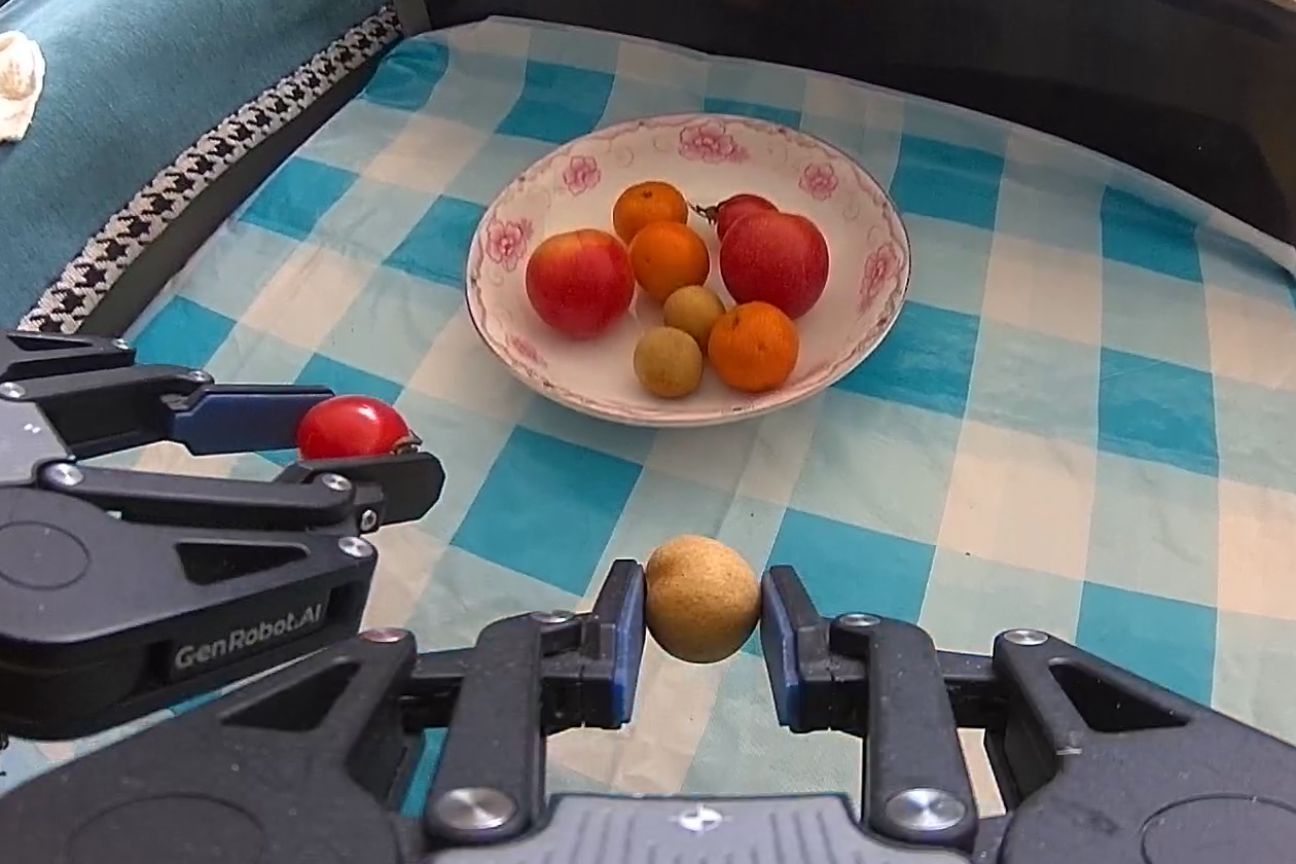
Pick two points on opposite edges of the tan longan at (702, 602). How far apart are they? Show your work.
Actual size ~ 2.4 cm
Opposite edges: (702, 536), (702, 663)
Size in the image = 663 - 536 = 127 px
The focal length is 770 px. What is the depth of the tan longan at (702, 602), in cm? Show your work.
Depth = focal length * actual size / size in the image = 770 * 2.4 / 127 = 14.6 cm
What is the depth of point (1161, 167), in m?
0.350
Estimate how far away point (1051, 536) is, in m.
0.258
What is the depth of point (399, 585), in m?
0.264
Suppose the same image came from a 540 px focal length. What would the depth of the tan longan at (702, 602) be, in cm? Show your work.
Depth = focal length * actual size / size in the image = 540 * 2.4 / 127 = 10.2 cm
